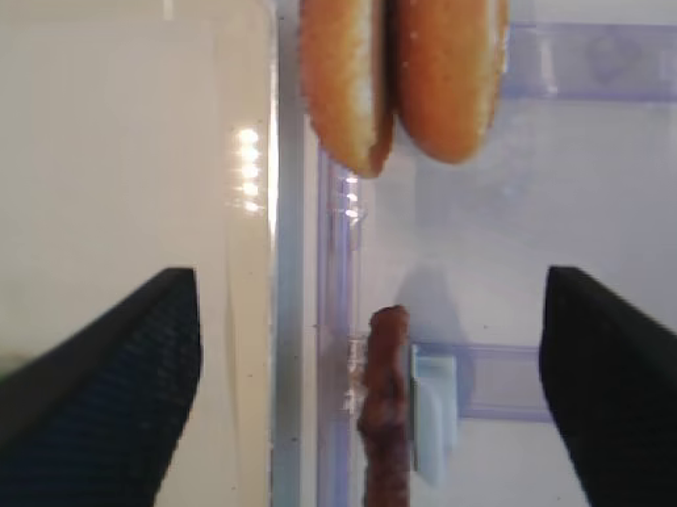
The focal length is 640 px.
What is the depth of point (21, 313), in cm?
31.0
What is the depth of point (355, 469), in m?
0.310
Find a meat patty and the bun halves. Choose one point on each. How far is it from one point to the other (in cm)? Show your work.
Meat patty: at (384, 410), depth: about 21.2 cm
Bun halves: at (401, 30), depth: about 21.2 cm
Offset in the image plane: about 12.5 cm
Depth offset = 21.2 - 21.2 = 0.0 cm
Total distance = sqrt(offset in the image plane^2 + depth offset^2) = sqrt(12.5^2 + 0.0^2) = 12.5 cm
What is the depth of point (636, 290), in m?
0.291
